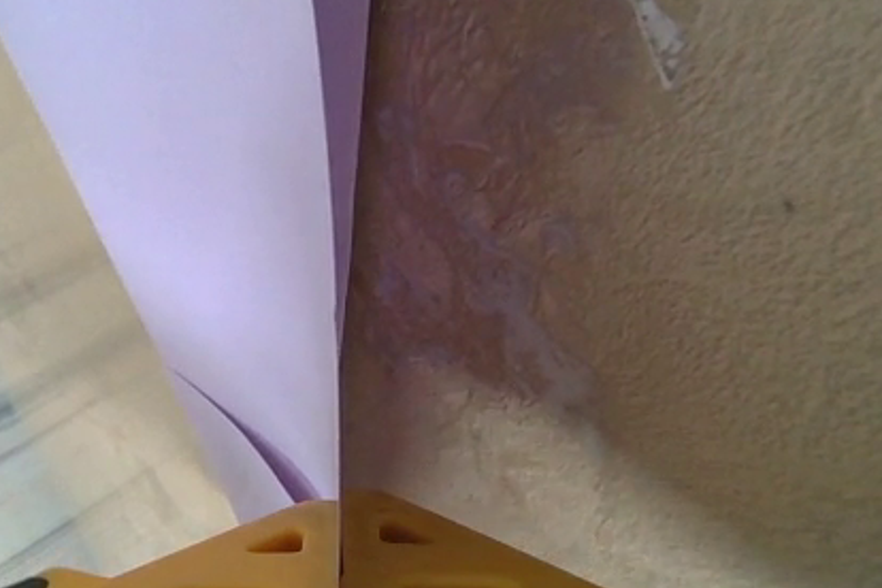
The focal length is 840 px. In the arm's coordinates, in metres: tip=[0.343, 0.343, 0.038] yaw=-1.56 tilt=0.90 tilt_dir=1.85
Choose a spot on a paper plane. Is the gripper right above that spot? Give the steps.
Paper plane: pixel (175, 45)
Going straight down, the gripper lands at: (497, 422)
Gap right in the picture ~ -0.056 m
Gap up in the picture ~ 0.033 m
Picture right, in the arm's axes = (cos(yaw), sin(yaw)) = (cos(-1.56), sin(-1.56)) = (0.011, -1.000)
Picture up, in the arm's axes = (-sin(yaw), cos(yaw)) = (1.000, 0.011)
Move = gap right * picture right + gap up * picture up = -0.056 * (0.011, -1.000) + 0.033 * (1.000, 0.011) = (0.032, 0.056) m
Goal = tip + move = (0.343, 0.343) + (0.032, 0.056) = (0.375, 0.399) m
Length of the move = sqrt(0.032**2 + 0.056**2) = 0.064 m
Lined up (within 0.02 m)? 0.064 >= 0.02, so no
